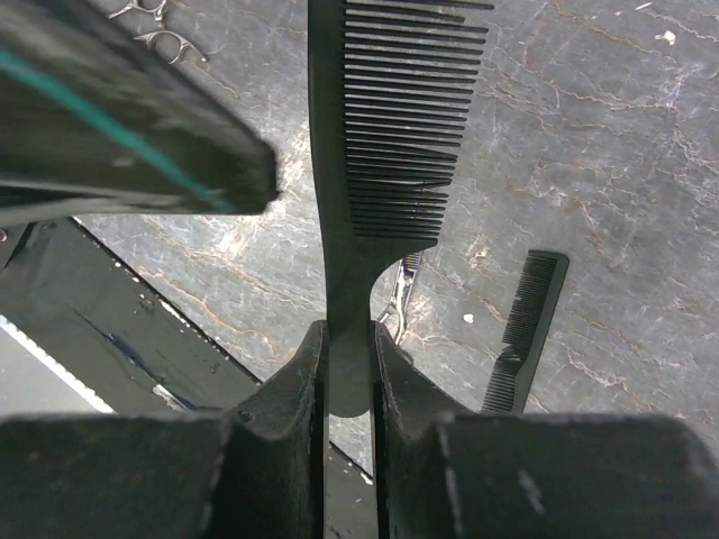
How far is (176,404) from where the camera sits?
0.366m

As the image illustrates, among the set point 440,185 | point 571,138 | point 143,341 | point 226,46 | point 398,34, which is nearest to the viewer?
point 398,34

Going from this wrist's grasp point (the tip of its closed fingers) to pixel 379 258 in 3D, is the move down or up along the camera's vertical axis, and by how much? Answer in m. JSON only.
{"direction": "up", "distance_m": 0.024}

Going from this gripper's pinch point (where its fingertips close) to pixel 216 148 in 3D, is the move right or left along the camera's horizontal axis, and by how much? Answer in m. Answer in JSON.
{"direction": "left", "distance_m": 0.017}

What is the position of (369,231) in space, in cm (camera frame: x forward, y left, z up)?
(11.9, -0.3, 1.0)

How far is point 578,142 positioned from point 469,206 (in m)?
0.075

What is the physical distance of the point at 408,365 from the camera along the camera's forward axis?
104mm

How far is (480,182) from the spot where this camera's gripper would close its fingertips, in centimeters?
17.7

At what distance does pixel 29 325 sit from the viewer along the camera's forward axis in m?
0.375

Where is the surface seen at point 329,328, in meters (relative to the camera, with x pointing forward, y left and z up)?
(0.139, 0.009, -0.018)

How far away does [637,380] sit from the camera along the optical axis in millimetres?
297

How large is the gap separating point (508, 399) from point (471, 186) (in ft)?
0.504

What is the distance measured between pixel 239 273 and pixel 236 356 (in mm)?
69

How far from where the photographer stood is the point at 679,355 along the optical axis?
0.944 feet

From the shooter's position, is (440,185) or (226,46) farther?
(226,46)

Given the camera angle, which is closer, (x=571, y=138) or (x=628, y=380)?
(x=571, y=138)

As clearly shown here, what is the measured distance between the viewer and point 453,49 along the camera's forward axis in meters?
0.090

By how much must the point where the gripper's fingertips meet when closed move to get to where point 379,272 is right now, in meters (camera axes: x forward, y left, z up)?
(-0.020, -0.008, 0.020)

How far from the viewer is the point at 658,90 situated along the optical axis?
0.838ft

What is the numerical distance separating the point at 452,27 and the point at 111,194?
2.76 inches

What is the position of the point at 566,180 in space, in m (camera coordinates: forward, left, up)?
(0.276, -0.132, 0.057)

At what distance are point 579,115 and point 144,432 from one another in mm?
297

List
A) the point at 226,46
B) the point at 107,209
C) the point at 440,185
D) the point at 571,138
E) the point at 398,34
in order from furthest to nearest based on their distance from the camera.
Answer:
the point at 226,46, the point at 571,138, the point at 440,185, the point at 398,34, the point at 107,209

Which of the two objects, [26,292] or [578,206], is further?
[26,292]

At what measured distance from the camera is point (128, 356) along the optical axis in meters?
0.364

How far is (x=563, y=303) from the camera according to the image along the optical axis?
294 millimetres

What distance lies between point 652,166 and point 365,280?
0.232 metres
